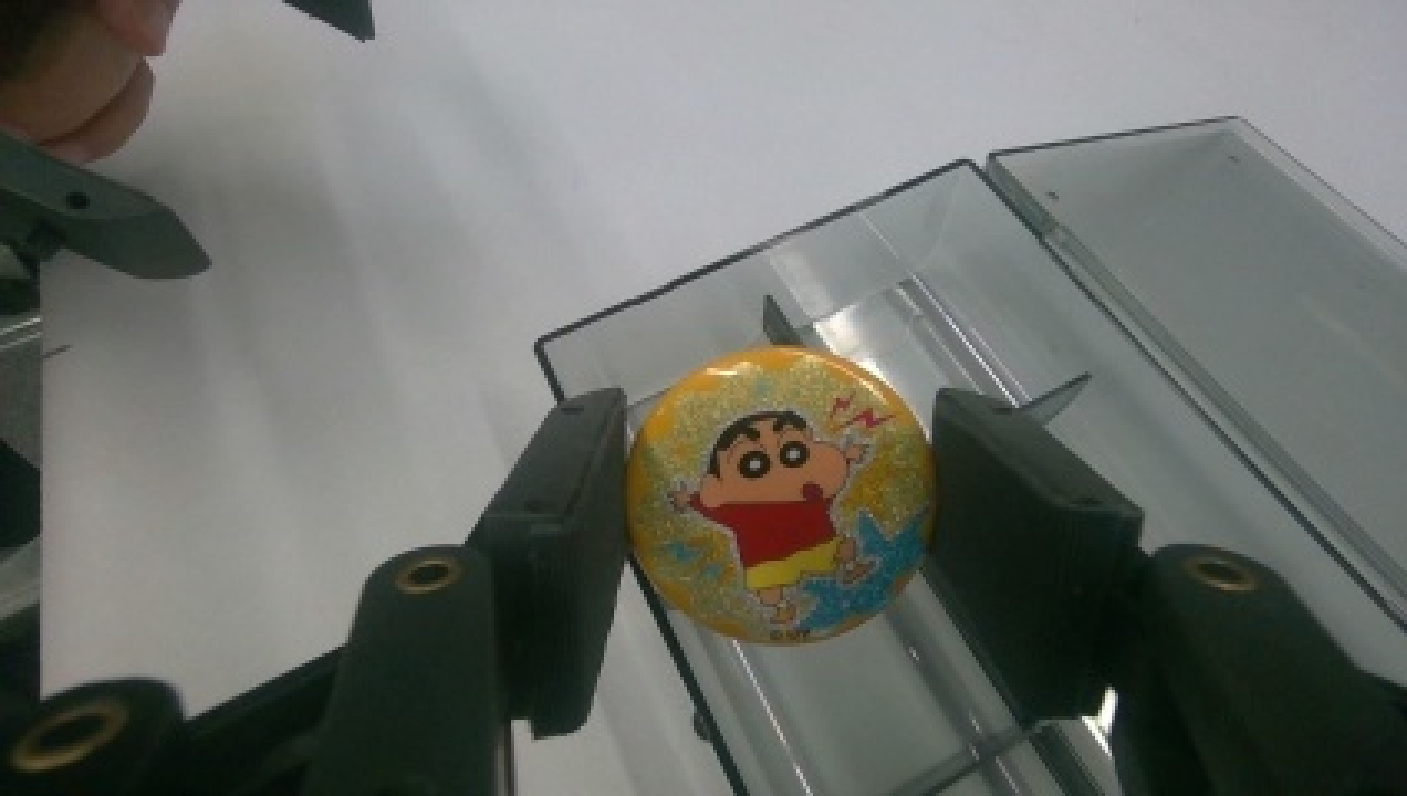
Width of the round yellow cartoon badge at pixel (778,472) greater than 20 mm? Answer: yes
